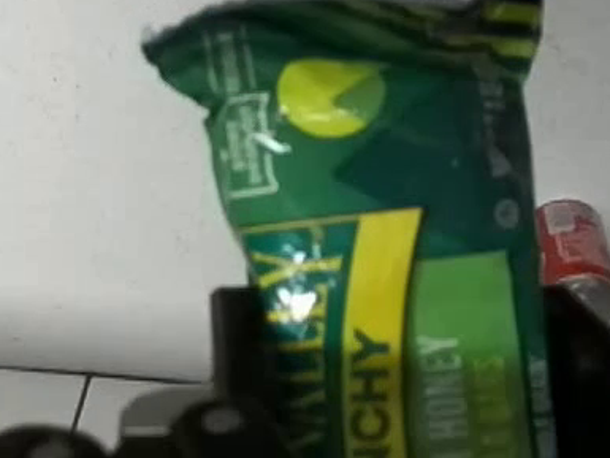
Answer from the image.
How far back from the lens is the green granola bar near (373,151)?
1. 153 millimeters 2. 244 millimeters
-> 1
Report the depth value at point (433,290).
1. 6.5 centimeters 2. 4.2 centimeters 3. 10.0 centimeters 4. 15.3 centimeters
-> 4
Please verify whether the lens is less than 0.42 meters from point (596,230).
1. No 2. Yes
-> 1
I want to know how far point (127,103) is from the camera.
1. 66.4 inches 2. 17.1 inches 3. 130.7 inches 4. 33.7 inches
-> 4
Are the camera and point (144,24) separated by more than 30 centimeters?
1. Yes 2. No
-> 1
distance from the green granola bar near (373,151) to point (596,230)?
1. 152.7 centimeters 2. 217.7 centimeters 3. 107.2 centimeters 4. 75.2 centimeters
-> 4
